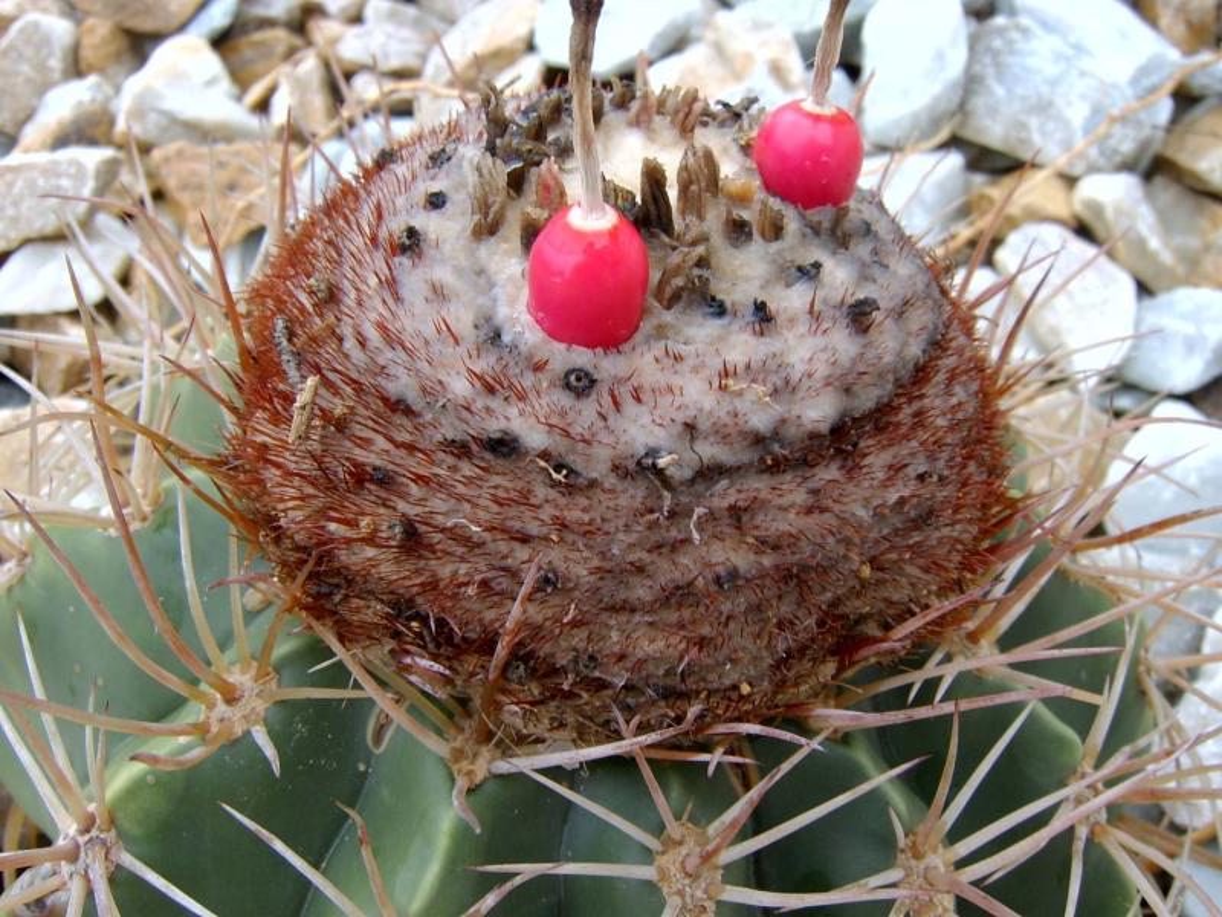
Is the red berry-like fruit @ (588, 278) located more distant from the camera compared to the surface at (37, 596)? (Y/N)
N
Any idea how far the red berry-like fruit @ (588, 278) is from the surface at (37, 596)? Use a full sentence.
The real-world distance between the red berry-like fruit @ (588, 278) and the surface at (37, 596) is approximately 9.6 cm.
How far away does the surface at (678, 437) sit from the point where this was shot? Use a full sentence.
Seen from the camera, the surface at (678, 437) lies at a depth of 19.3 cm.
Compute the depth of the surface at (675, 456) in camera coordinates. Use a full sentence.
The depth of the surface at (675, 456) is 19.2 cm.
